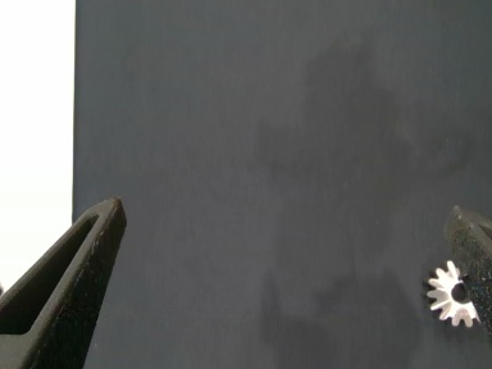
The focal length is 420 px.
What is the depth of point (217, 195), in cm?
40.3
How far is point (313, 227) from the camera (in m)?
0.38
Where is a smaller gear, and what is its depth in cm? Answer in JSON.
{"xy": [449, 292], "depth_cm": 32.5}
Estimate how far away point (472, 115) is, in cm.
35.5
